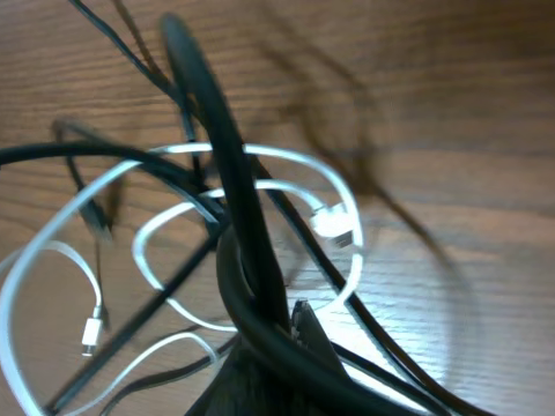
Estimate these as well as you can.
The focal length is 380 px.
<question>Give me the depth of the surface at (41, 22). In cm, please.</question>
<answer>That's 25.1 cm.</answer>
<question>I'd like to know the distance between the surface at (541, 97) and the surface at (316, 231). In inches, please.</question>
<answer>Straight line: 4.6 in.</answer>
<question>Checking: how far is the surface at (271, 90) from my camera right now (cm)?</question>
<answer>The surface at (271, 90) sits about 19.9 cm away.</answer>
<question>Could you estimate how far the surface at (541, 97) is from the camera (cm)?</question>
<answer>Looks like 15.8 cm.</answer>
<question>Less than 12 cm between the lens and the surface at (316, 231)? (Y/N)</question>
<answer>N</answer>
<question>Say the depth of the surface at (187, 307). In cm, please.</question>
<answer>Roughly 23.7 cm from the viewpoint.</answer>
